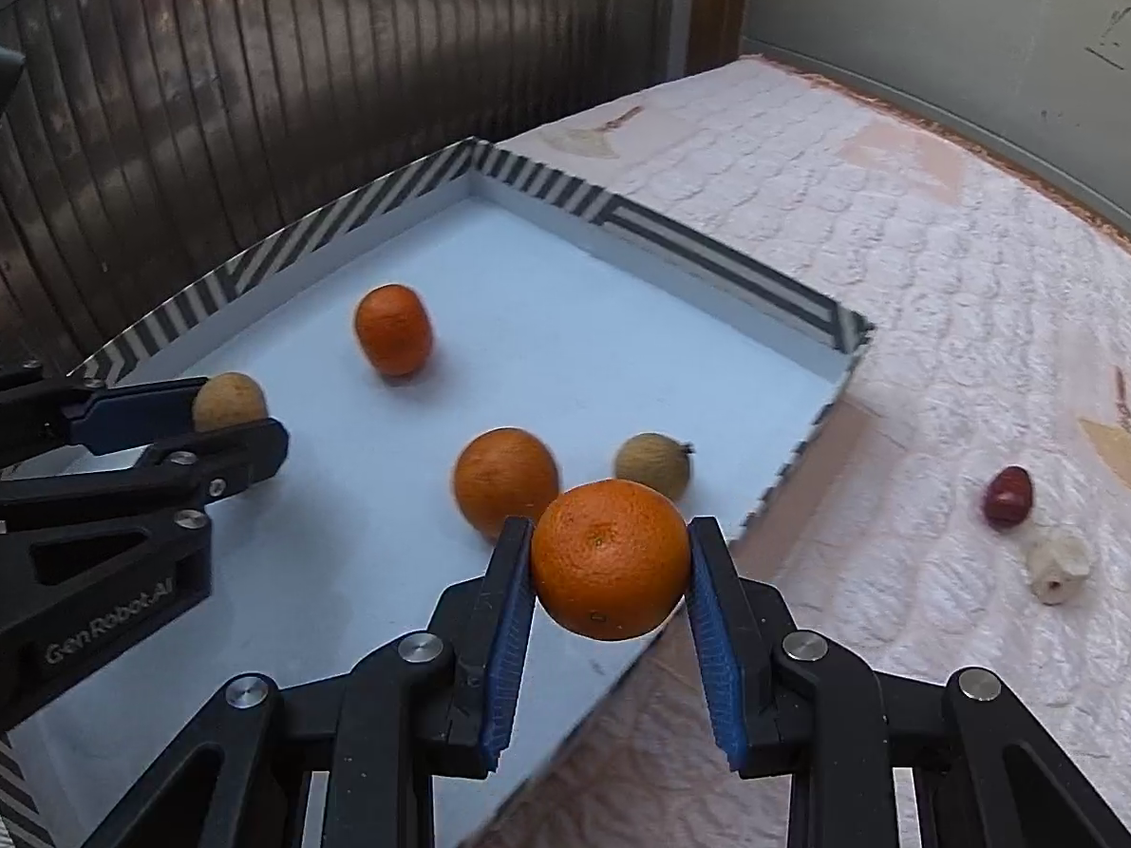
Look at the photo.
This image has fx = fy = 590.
Consider two claims. First: the orange at (612, 542) is farther from the lens than the small tan fruit at (654, 461). Second: the small tan fruit at (654, 461) is farther from the lens than the orange at (612, 542). Which one is wrong, the first claim or the second claim? The first claim.
Would a coin placed midway between the small tan fruit at (654, 461) and the dark red fruit at (1008, 495) be on the right of the dark red fruit at (1008, 495) in the photo? No.
If someone denied that the small tan fruit at (654, 461) is nearer the camera than the orange at (612, 542), would they be wrong or right? Right.
Explaining to a person looking back at the camera: is the small tan fruit at (654, 461) on their left or right relative to the dark red fruit at (1008, 495)? Right.
